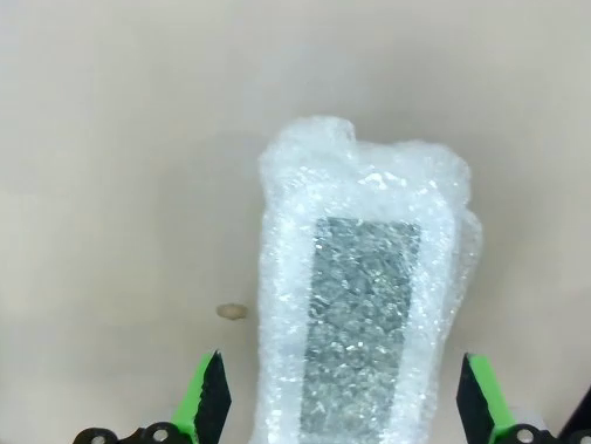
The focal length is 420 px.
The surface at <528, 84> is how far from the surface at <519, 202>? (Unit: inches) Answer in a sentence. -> The actual distance between the surface at <519, 202> and the surface at <528, 84> is close to 2.5 inches.
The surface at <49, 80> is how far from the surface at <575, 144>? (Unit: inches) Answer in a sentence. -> The actual distance between the surface at <575, 144> and the surface at <49, 80> is close to 11.4 inches.
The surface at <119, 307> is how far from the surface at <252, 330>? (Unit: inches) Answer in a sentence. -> The actual distance between the surface at <252, 330> and the surface at <119, 307> is close to 3.0 inches.
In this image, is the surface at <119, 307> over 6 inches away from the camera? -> yes
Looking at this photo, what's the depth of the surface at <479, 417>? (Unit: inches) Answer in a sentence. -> Seen from the camera, the surface at <479, 417> lies at a depth of 4.1 inches.
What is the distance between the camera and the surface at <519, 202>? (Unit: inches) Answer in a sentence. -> The depth of the surface at <519, 202> is 7.9 inches.
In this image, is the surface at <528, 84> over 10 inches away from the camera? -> no
